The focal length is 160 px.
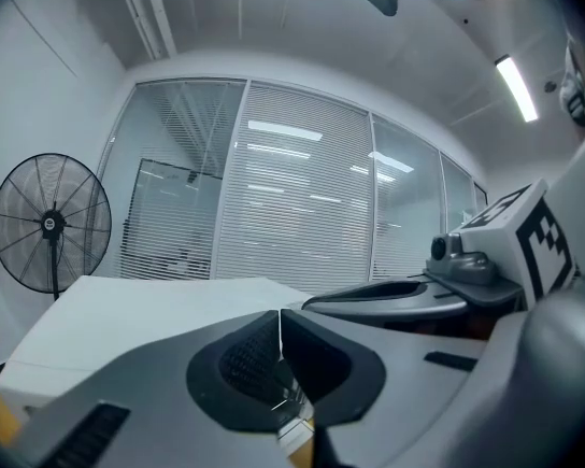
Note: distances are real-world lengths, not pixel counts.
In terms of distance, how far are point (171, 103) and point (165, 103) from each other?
6.6 centimetres

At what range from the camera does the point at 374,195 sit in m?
1.176

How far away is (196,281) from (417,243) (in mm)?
1682

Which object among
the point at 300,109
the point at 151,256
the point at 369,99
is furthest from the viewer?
the point at 369,99

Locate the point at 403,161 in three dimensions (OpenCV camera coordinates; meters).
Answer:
(1.057, -0.657, 1.296)

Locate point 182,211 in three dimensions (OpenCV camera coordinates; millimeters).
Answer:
(-721, -143, 915)

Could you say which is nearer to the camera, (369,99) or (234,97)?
(234,97)

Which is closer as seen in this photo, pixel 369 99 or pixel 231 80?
pixel 231 80

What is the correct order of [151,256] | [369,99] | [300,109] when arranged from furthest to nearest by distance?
1. [369,99]
2. [300,109]
3. [151,256]

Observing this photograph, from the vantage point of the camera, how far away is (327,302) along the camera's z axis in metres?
0.111

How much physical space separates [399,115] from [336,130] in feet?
3.015

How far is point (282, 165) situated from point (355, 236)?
2.332 feet

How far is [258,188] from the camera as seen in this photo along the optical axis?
0.980 m

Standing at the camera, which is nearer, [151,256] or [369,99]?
[151,256]

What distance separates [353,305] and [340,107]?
159.2cm

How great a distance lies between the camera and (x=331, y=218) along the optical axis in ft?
3.596

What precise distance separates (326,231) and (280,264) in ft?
1.229

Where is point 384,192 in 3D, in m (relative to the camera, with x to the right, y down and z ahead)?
(0.752, -0.332, 1.214)

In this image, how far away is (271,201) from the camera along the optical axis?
999 millimetres

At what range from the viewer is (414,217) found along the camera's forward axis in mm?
1302

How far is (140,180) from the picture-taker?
2.760ft

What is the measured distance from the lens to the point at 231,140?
933 millimetres

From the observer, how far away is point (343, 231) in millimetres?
1115
